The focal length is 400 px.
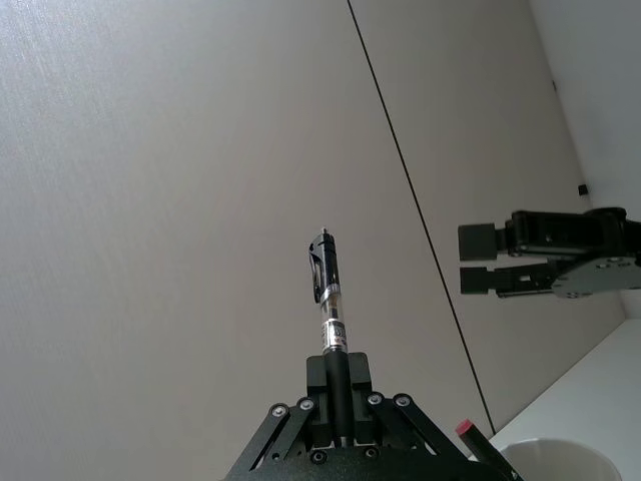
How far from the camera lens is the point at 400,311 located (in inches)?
18.91

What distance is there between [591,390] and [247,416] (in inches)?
19.03

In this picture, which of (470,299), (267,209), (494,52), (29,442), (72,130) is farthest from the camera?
(494,52)

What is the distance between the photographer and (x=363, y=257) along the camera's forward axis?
469 millimetres

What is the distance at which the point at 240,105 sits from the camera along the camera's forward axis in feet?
1.400

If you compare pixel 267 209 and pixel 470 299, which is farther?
pixel 470 299

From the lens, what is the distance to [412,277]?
49.8 centimetres

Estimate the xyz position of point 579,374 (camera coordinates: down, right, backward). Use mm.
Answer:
(213, 392, -596)

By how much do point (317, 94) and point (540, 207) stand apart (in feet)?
1.402

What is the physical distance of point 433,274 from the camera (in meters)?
0.516

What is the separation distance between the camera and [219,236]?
1.285ft

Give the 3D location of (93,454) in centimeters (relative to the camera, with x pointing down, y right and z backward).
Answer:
(17.5, -18.2, -31.2)

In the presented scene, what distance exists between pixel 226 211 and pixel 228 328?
0.377 ft

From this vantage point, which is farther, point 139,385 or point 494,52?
point 494,52

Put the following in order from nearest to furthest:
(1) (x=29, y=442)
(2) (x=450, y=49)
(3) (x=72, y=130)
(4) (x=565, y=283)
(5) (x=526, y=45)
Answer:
(4) (x=565, y=283) < (1) (x=29, y=442) < (3) (x=72, y=130) < (2) (x=450, y=49) < (5) (x=526, y=45)

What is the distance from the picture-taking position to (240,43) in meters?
0.440

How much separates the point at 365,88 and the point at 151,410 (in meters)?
0.435

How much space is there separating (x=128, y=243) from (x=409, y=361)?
33.6cm

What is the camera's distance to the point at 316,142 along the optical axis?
0.465 metres

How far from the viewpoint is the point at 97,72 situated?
363mm

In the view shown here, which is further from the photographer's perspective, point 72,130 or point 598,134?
point 598,134

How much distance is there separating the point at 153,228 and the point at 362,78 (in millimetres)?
325

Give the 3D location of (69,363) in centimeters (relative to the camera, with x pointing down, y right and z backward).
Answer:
(10.4, -20.4, -31.5)
